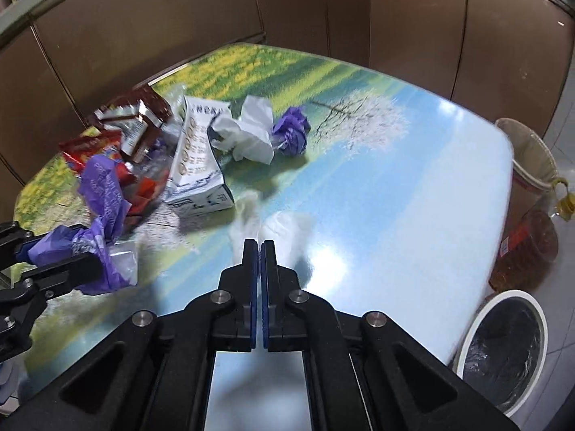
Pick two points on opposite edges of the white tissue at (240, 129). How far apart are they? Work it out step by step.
Real size: about 4.7 cm
Edge pixels: (213, 129), (271, 129)
Size in pixels = 271 - 213 = 58 px
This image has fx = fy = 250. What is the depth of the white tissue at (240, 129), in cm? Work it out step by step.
Depth = focal length * real size / size in pixels = 250 * 4.7 / 58 = 20.3 cm
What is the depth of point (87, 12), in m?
0.35
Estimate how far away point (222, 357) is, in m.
0.13
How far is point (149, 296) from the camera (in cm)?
16.7
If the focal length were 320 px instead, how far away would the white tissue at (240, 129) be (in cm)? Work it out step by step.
Depth = focal length * real size / size in pixels = 320 * 4.7 / 58 = 25.9 cm
